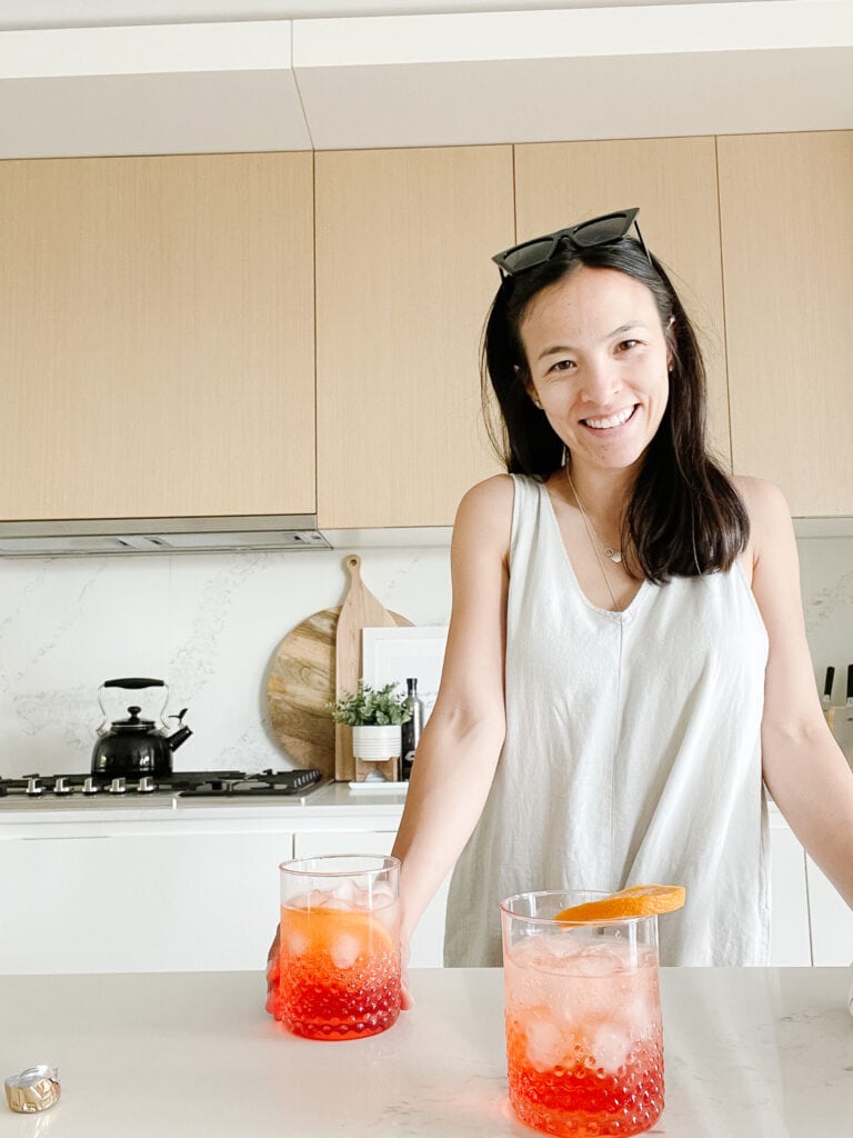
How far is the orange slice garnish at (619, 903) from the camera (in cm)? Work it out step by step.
Opposite edges: (556, 914), (685, 902)
Actual size ≈ 7.1 cm
Apparent size = sqrt((685 - 556)^2 + (914 - 902)^2) = 130 px
Focal length ≈ 1050 px
Distance = focal length * actual size / apparent size = 1050 * 7.1 / 130 = 57.3 cm
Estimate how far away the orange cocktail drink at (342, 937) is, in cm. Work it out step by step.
Opposite edges: (334, 856), (334, 1041)
Actual size ≈ 11.6 cm
Apparent size = 1041 - 856 = 185 px
Distance = focal length * actual size / apparent size = 1050 * 11.6 / 185 = 65.8 cm
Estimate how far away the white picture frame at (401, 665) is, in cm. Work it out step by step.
Opposite edges: (424, 626), (424, 722)
Actual size ≈ 26.1 cm
Apparent size = 722 - 626 = 96 px
Distance = focal length * actual size / apparent size = 1050 * 26.1 / 96 = 285.5 cm
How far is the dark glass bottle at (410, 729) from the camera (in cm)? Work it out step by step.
Opposite edges: (416, 678), (406, 780)
Actual size ≈ 26.4 cm
Apparent size = sqrt((416 - 406)^2 + (780 - 678)^2) = 102 px
Distance = focal length * actual size / apparent size = 1050 * 26.4 / 102 = 271.8 cm
